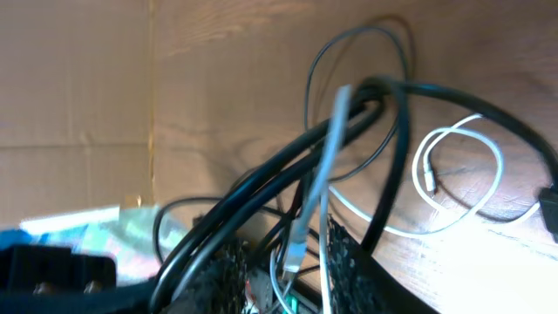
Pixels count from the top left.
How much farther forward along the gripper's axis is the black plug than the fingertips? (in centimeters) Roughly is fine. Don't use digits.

Ten centimetres.

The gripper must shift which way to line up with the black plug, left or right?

Right.

